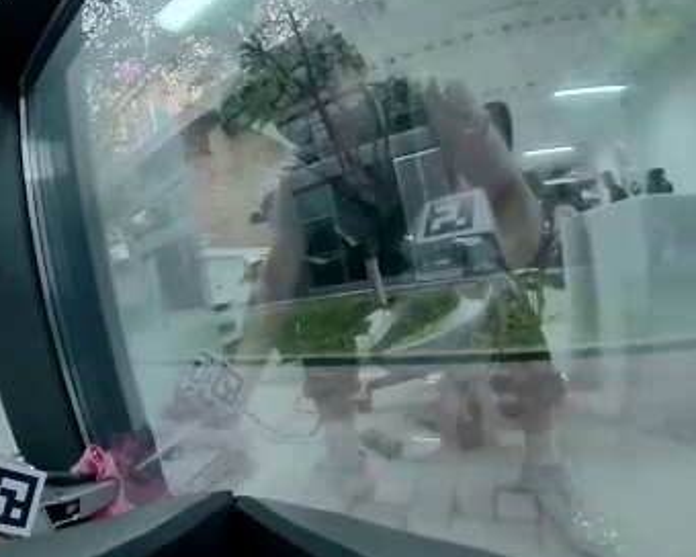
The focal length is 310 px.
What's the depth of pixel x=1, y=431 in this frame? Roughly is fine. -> 8 inches
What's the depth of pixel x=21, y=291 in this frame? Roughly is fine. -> 11 inches
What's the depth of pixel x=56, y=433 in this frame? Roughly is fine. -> 11 inches
